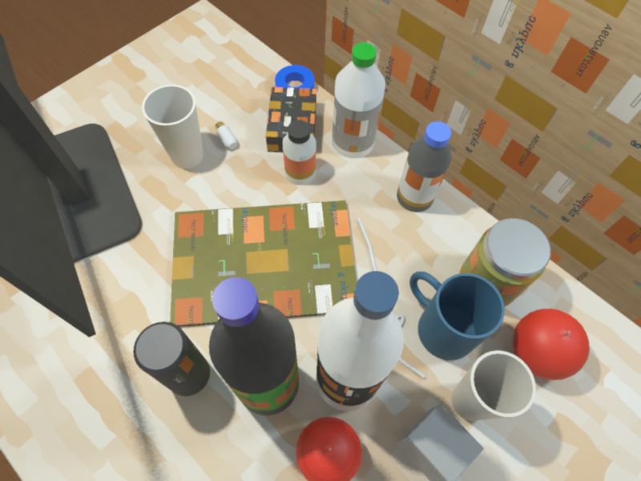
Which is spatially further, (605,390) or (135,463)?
(605,390)

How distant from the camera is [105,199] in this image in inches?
27.65

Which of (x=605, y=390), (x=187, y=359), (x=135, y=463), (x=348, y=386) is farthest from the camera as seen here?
(x=605, y=390)

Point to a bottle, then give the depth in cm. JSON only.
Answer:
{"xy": [300, 153], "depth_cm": 66.6}

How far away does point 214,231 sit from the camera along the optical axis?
684mm

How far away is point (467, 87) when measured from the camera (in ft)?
3.475

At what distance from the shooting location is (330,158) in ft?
2.475

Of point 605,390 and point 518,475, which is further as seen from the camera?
point 605,390

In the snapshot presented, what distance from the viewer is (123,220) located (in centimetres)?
68.7

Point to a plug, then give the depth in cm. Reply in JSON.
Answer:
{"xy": [226, 135], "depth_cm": 74.4}

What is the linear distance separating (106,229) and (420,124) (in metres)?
0.840

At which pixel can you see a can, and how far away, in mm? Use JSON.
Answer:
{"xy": [171, 358], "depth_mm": 480}

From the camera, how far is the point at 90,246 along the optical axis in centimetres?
66.9

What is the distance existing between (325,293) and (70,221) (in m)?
0.369

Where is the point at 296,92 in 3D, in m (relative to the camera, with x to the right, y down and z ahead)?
(-0.038, -0.228, 0.762)

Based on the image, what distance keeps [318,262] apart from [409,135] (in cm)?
75.7

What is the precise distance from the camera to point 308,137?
0.654 metres

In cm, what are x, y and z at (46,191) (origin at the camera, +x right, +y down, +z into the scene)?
(-33.2, -5.9, 59.7)

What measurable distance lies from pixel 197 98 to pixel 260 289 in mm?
355

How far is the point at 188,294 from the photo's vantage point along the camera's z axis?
64.1cm
